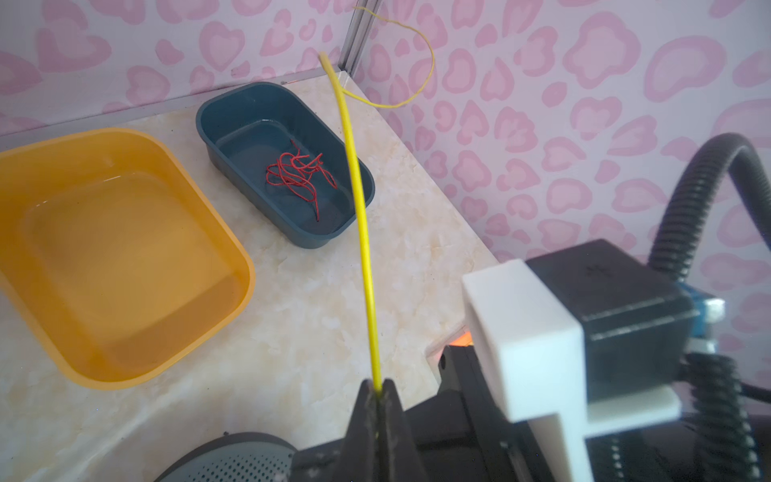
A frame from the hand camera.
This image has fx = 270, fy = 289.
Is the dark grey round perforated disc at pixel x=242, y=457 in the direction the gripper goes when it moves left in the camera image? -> yes
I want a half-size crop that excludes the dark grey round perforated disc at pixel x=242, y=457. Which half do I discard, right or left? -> left
